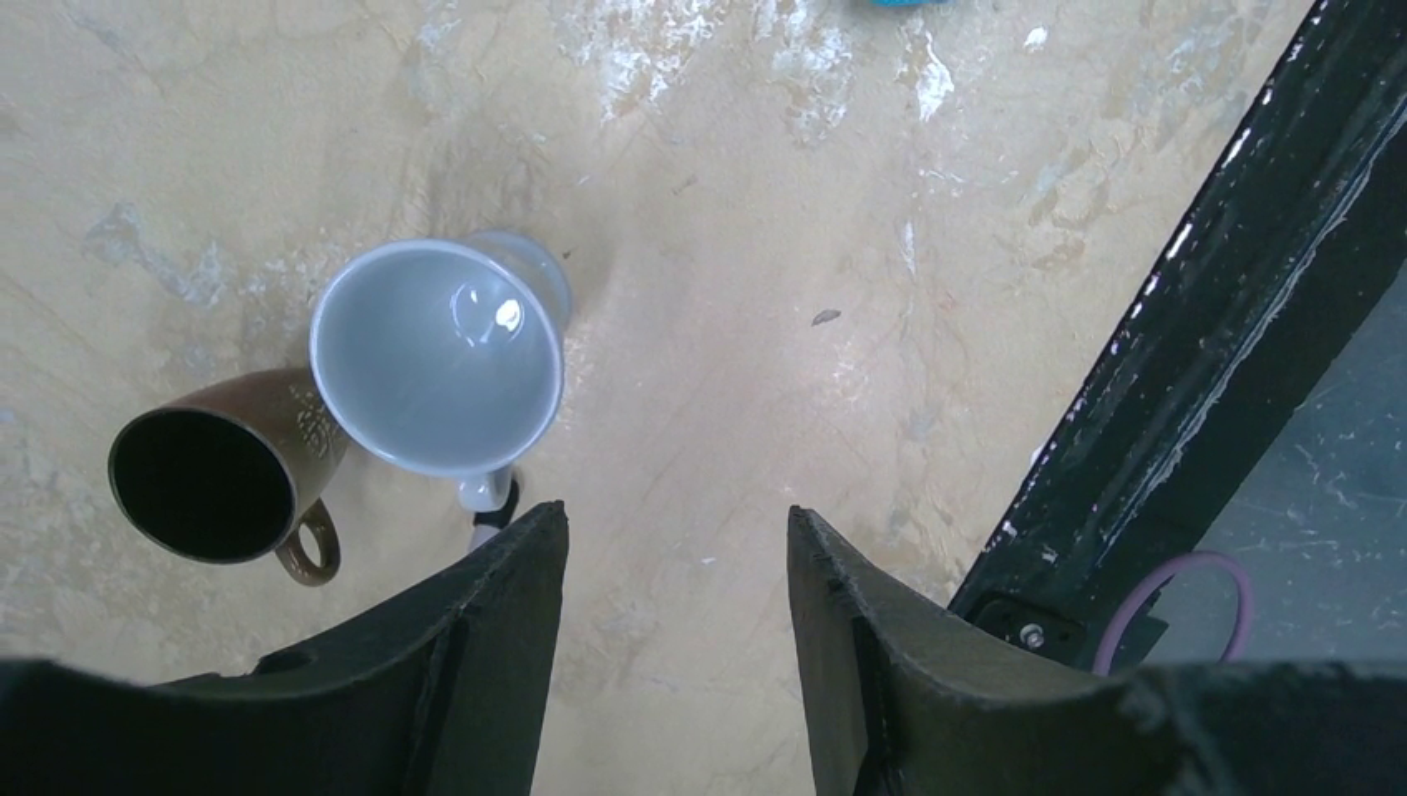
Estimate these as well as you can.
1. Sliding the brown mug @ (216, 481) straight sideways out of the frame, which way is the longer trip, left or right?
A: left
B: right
B
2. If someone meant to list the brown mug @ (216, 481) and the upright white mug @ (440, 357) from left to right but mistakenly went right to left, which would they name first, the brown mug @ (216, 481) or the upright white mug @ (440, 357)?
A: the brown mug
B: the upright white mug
B
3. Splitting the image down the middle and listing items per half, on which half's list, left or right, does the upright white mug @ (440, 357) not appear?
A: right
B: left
A
